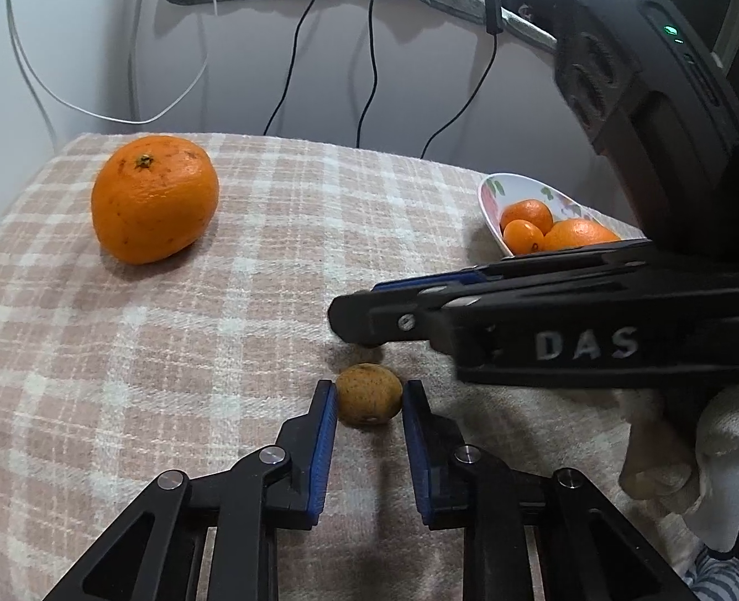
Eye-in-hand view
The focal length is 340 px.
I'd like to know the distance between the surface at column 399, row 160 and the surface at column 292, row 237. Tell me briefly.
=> approx 0.152 m
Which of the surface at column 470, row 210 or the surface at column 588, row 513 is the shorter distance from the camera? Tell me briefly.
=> It's the surface at column 588, row 513.
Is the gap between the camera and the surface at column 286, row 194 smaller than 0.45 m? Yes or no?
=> yes
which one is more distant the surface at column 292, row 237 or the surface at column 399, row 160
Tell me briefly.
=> The surface at column 399, row 160 is the farther one.
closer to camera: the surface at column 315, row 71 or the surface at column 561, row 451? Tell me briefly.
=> The surface at column 561, row 451 is nearer the lens.
